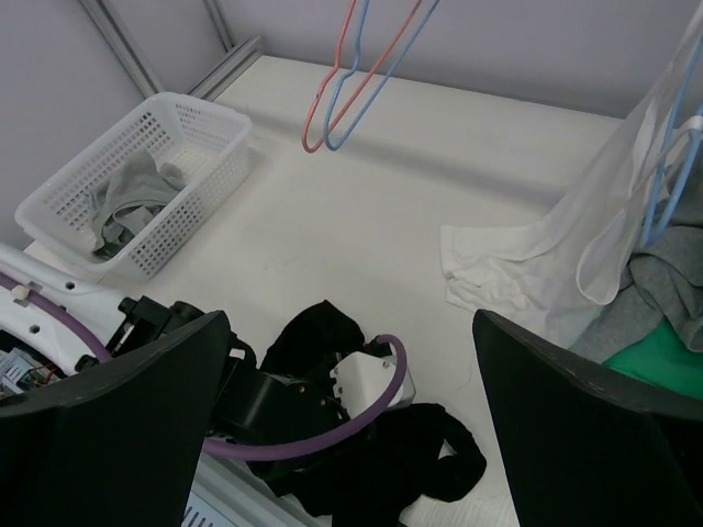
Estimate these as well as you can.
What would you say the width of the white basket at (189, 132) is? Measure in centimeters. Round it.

It's about 35 centimeters across.

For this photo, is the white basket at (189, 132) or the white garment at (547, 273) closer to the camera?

The closer one is the white garment.

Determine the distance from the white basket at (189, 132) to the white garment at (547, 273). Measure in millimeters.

approx 691 millimeters

